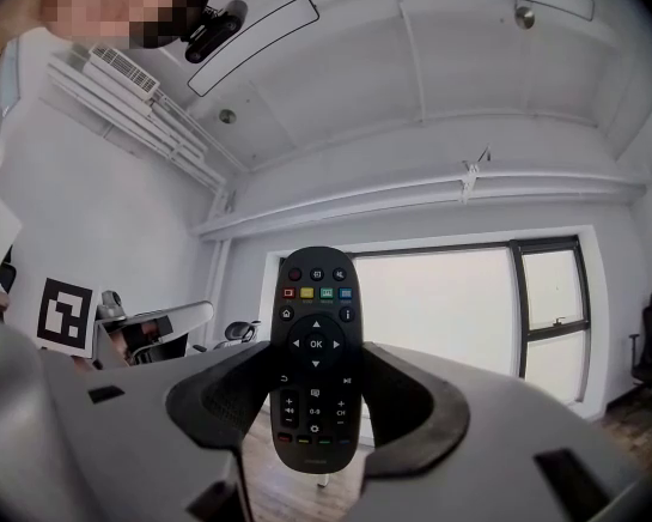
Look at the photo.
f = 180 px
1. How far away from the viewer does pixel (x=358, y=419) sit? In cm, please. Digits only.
9.2
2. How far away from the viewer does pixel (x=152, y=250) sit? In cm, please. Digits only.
169.9
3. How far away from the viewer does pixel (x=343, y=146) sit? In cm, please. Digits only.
190.2
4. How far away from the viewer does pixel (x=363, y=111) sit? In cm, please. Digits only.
166.9
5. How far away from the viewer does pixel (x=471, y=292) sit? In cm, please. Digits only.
141.2
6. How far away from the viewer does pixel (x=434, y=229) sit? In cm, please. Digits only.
139.5
